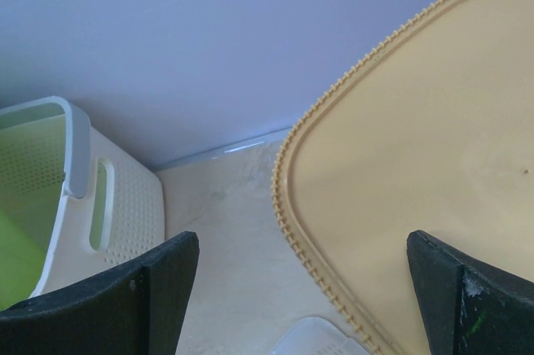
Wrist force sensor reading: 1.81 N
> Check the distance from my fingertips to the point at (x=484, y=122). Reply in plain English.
The gap from the gripper tips to the point at (x=484, y=122) is around 10.6 cm.
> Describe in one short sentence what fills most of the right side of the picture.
It is a flat, tan surface with a ridged, rope-like edge.
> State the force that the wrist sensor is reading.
The wrist sensor reads 1.81 N.
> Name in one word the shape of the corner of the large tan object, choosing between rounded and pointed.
Rounded
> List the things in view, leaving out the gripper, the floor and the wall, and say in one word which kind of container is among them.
Basket
